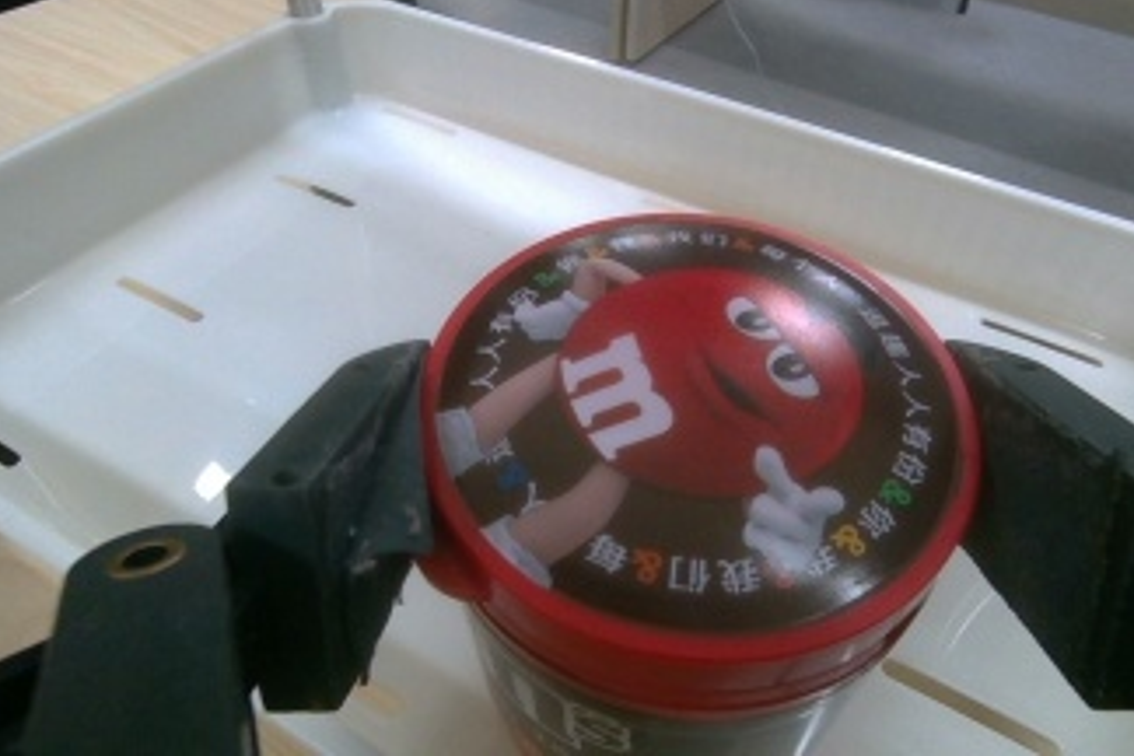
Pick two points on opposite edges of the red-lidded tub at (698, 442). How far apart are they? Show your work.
True size: about 5.6 cm
Opposite edges: (432, 484), (974, 484)
Size in pixels = 974 - 432 = 542 px
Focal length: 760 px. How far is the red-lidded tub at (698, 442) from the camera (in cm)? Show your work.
Distance from the camera = focal length * true size / size in pixels = 760 * 5.6 / 542 = 7.9 cm
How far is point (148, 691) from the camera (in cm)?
4.8
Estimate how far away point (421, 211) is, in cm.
25.5
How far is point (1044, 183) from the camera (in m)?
1.492
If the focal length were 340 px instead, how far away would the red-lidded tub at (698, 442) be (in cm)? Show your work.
Distance from the camera = focal length * true size / size in pixels = 340 * 5.6 / 542 = 3.5 cm
